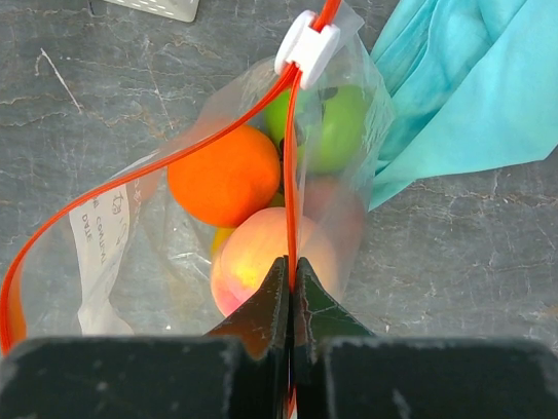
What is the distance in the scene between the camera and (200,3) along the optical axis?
35.3cm

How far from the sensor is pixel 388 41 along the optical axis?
31.9cm

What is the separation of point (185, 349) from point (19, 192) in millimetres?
438

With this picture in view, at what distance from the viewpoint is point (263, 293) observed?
107mm

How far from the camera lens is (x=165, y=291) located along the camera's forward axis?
0.39 metres

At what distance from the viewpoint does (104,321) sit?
1.321 ft

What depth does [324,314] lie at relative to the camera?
9.1cm

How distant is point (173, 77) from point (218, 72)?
4.2 centimetres

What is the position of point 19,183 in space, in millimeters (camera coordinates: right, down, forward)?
(-251, -25, 395)

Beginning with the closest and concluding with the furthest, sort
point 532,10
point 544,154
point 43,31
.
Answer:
point 532,10 < point 544,154 < point 43,31

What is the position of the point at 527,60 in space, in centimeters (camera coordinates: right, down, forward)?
(18.4, -11.1, 28.8)

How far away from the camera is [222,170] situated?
0.830 feet

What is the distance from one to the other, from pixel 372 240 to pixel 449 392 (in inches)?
12.97

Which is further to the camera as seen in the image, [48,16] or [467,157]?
[48,16]

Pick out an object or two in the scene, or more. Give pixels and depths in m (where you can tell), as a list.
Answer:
- white slider (310, 41): 0.125 m
- red-orange zipper (290, 175)
- green fruit (333, 128)

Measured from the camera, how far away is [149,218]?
14.96 inches

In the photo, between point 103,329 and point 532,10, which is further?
point 103,329

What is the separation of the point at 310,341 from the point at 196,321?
0.33 metres
